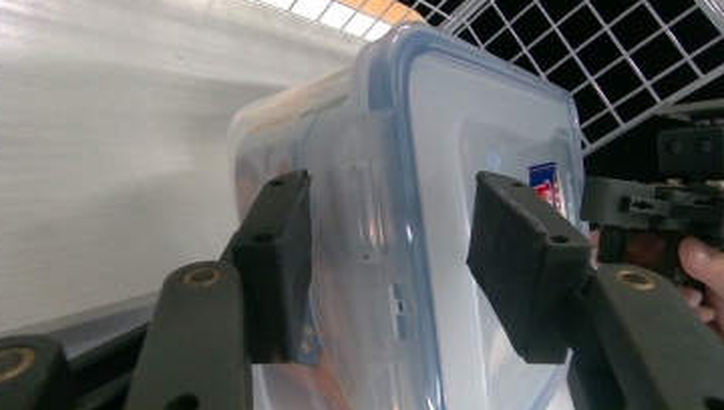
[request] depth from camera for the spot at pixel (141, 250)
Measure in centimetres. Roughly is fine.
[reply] The image puts the spot at pixel (141, 250) at a depth of 13 cm.
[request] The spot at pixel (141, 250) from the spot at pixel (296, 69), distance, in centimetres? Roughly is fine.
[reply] The segment joining the spot at pixel (141, 250) and the spot at pixel (296, 69) has a length of 17 cm.
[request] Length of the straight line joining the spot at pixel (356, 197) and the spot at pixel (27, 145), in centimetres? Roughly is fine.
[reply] The segment joining the spot at pixel (356, 197) and the spot at pixel (27, 145) has a length of 10 cm.
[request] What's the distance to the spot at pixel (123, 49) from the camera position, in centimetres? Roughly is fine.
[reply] The image puts the spot at pixel (123, 49) at a depth of 17 cm.
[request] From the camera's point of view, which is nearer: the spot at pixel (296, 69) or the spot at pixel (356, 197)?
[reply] Weighing the spot at pixel (296, 69) against the spot at pixel (356, 197) for camera distance, the nearer is the spot at pixel (356, 197).
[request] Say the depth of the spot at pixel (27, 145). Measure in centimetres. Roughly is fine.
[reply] The camera's distance to the spot at pixel (27, 145) comes out to 12 cm.
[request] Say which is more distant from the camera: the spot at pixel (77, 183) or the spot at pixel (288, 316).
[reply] Of the pair the spot at pixel (77, 183) and the spot at pixel (288, 316), the one farther out is the spot at pixel (77, 183).
